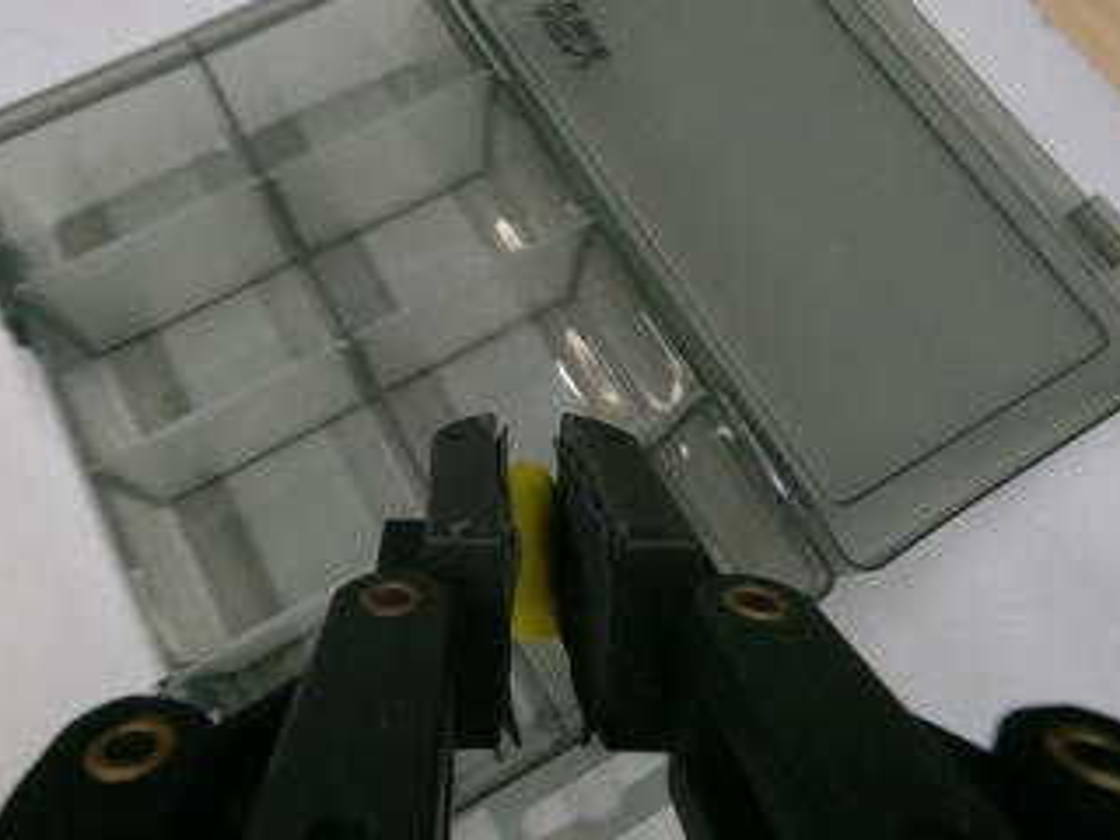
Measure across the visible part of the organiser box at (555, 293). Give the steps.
Real size ≈ 28.7 cm
Opposite edges: (54, 393), (1081, 190)
Apparent size = sqrt((1081 - 54)^2 + (393 - 190)^2) = 1047 px
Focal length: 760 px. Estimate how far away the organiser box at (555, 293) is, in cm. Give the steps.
Distance = focal length * real size / apparent size = 760 * 28.7 / 1047 = 20.8 cm
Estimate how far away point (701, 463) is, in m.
0.189
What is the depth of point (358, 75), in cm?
23.6
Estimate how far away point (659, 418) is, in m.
0.168
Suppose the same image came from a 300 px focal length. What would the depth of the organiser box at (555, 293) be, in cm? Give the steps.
Distance = focal length * real size / apparent size = 300 * 28.7 / 1047 = 8.2 cm
